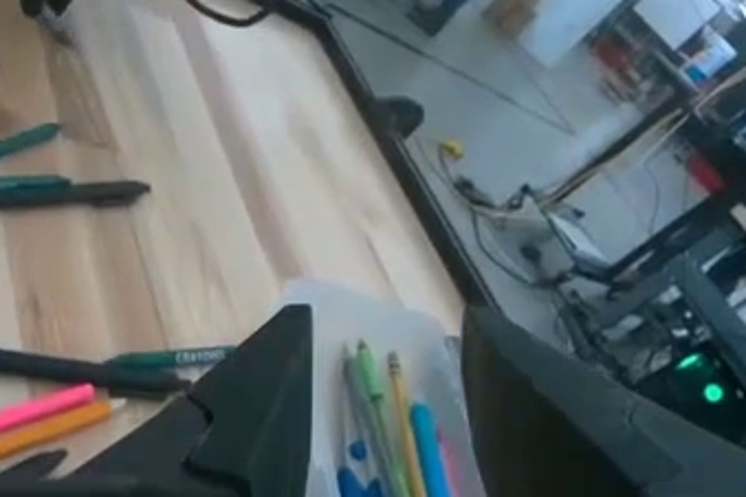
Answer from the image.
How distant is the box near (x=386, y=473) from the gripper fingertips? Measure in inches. Roughly 12.2 inches.
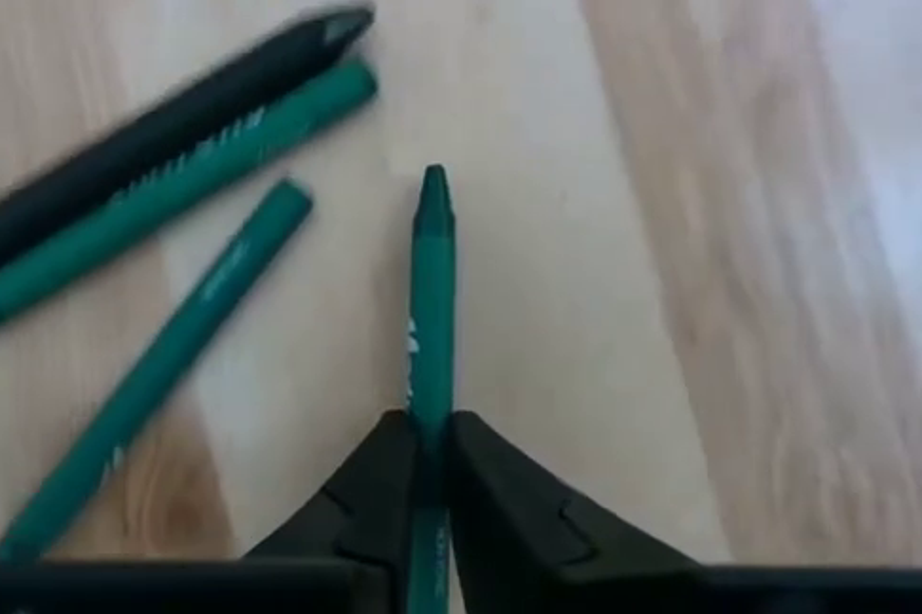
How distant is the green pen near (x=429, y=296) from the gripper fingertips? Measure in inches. Roughly 1.1 inches.
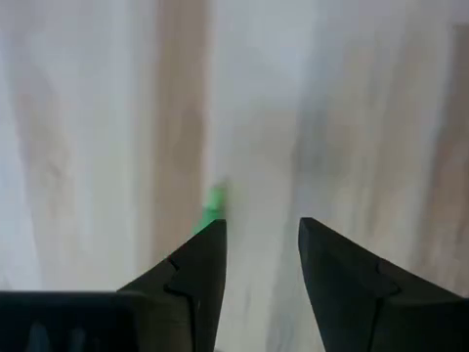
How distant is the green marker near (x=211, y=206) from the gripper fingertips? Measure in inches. Roughly 2.3 inches.
